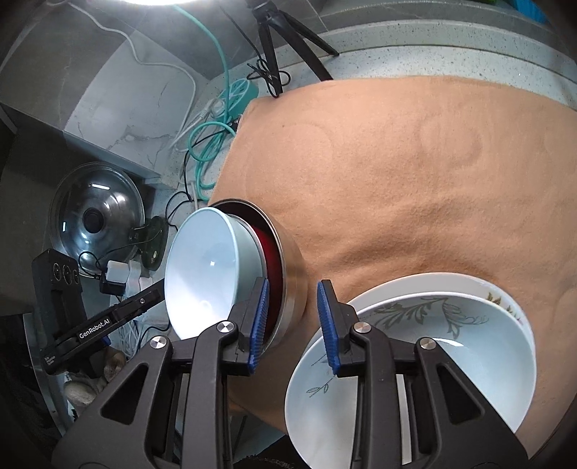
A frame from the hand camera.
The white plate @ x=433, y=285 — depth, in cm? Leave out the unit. 11.9
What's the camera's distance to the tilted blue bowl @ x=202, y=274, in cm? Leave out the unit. 17.0
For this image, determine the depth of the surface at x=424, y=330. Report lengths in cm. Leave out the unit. 11.5
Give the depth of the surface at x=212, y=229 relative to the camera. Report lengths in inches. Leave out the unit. 6.4
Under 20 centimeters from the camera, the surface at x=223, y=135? No.
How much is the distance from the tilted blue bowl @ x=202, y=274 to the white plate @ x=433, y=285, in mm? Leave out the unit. 172
